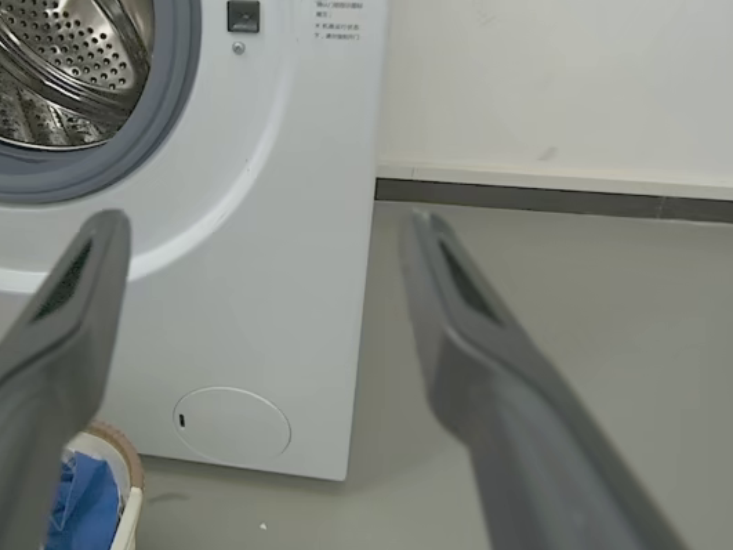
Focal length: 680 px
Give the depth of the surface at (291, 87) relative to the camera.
453 mm
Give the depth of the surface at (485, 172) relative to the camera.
1155 mm
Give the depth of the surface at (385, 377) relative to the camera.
861 mm
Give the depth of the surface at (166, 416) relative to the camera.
657 mm
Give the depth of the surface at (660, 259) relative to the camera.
1117 mm
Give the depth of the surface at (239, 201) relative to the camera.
509 mm
